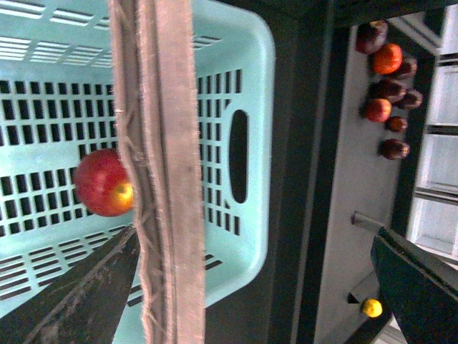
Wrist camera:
the basket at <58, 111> side-to-side offset from the fingertips - 8.1 inches left.
lateral gap from the gripper to the apple at <104, 188> - 5.7 inches left.
